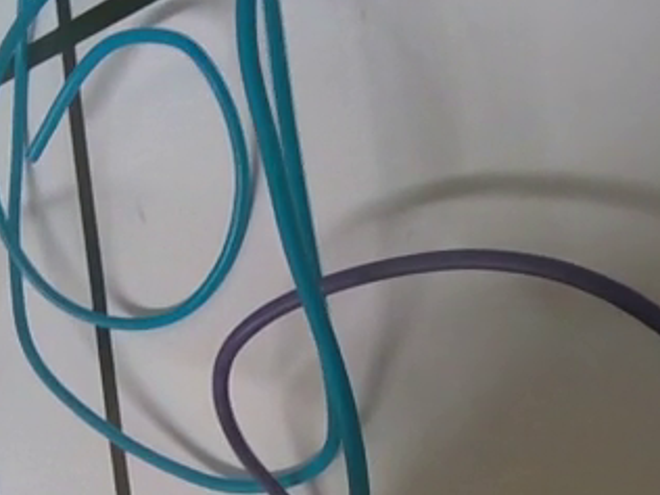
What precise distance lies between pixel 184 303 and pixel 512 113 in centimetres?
5.4

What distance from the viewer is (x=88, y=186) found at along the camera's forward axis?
0.129 metres

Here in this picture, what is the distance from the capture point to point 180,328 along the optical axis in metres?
0.115

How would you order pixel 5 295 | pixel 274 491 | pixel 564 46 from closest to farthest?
pixel 564 46 < pixel 274 491 < pixel 5 295

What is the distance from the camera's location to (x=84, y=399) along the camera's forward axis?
13.2 cm

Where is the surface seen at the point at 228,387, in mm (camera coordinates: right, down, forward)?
(-13, 19, 109)

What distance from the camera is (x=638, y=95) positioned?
2.89 inches

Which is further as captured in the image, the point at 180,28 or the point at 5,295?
the point at 5,295

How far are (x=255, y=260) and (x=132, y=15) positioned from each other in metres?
0.042

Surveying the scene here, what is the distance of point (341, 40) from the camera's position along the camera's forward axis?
0.312ft

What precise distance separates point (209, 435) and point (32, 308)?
4.7 centimetres

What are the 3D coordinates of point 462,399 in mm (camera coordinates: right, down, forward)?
(14, 16, 86)

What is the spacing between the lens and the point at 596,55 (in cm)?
7.6

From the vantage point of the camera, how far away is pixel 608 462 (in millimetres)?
76

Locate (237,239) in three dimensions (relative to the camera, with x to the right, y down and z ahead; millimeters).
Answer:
(-12, -1, 106)

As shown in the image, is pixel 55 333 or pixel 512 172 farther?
pixel 55 333

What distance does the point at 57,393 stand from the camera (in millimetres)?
135

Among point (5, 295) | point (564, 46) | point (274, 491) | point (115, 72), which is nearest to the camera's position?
point (564, 46)

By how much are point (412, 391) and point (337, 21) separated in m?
0.042

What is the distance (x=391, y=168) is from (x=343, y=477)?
3.7 centimetres

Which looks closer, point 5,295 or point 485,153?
point 485,153

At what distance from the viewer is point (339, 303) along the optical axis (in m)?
0.096

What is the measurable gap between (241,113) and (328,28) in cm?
1.7
